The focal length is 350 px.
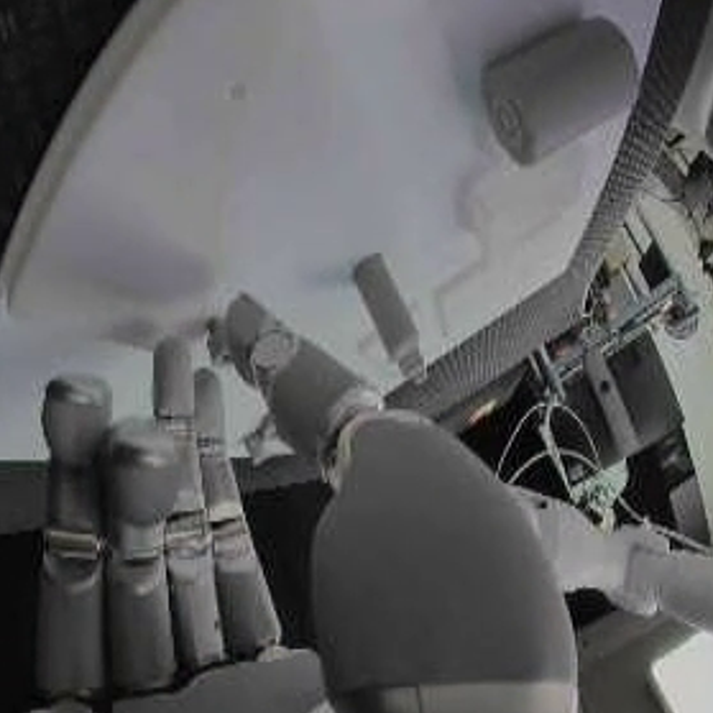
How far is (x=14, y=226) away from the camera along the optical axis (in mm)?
71

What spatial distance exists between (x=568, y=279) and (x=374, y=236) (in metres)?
0.388

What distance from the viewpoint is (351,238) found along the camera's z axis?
0.151m

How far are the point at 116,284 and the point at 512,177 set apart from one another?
19.3 centimetres

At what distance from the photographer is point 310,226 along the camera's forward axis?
0.130m

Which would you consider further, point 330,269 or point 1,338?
point 330,269

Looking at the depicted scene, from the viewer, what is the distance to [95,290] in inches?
3.48

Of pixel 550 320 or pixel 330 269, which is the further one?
pixel 550 320

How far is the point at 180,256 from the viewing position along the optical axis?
103mm

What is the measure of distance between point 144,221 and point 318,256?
0.245ft

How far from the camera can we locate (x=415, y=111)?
4.68 inches

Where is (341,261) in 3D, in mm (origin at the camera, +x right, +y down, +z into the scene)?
(-6, -35, 158)

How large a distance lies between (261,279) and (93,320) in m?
0.066

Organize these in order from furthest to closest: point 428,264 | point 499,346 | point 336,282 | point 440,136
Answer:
point 499,346, point 428,264, point 336,282, point 440,136

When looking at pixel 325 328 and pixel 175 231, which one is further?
pixel 325 328

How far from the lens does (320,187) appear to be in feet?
0.392

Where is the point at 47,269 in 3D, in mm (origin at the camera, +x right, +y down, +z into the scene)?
(-85, -26, 71)

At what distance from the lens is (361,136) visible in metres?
0.114

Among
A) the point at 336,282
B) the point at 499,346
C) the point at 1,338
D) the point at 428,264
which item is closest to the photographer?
the point at 1,338

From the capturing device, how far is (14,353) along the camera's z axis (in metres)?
0.089

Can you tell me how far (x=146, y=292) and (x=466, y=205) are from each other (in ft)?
0.525

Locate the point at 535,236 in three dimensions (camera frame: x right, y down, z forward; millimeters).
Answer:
(140, -79, 253)
